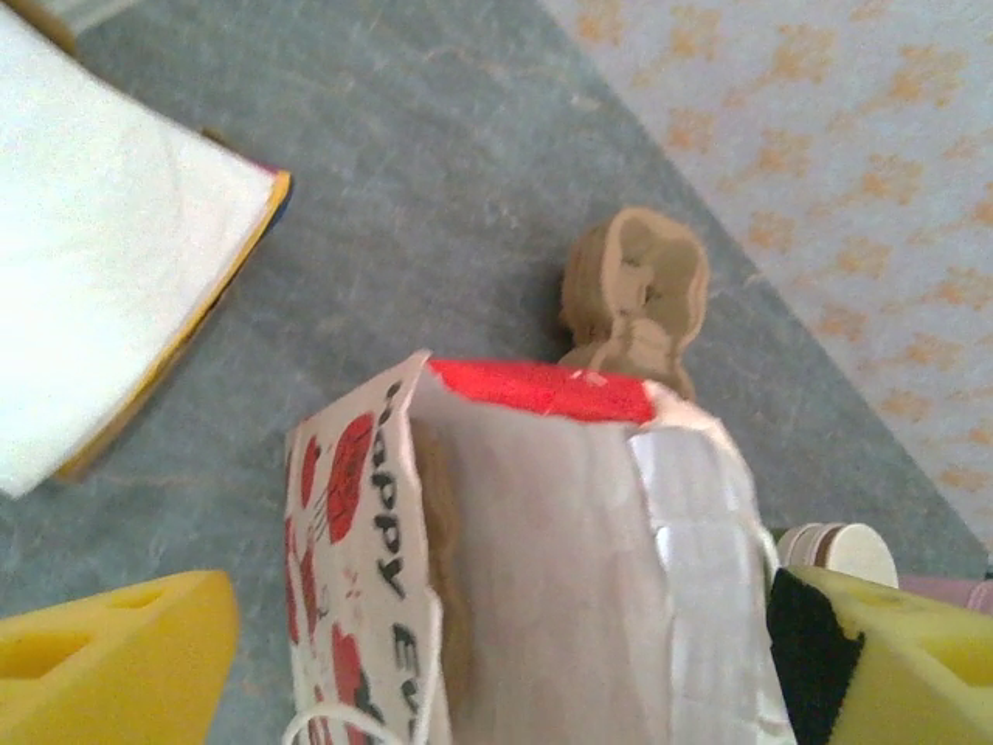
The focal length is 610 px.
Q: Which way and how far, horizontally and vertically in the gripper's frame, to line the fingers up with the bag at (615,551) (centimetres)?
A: Right 5.4 cm; down 12.1 cm.
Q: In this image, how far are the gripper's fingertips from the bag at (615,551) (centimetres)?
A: 19.7 cm.
